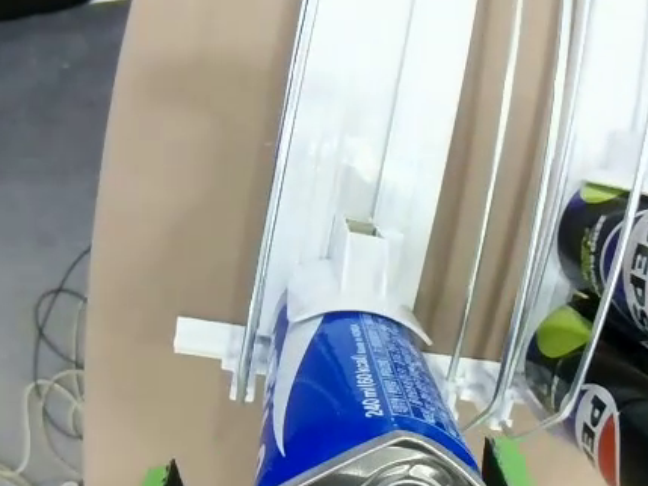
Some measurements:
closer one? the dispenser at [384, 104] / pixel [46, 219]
The dispenser at [384, 104]
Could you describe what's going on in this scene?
A blue drink can lies in a white track with metal wire rails, resting against a white pusher piece. Darker cans with Pepsi branding sit in the next track on the right. The racks are on a tan surface, with loose cables on a grey floor to the left.
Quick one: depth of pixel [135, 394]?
Roughly 24.4 centimetres
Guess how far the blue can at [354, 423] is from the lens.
Roughly 10.4 centimetres
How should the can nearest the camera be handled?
Grip its sides gently, without denting it.
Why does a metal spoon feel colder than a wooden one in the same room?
Metal conducts heat away from your hand faster than wood does.
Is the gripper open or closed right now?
Open, with its fingertips apart.
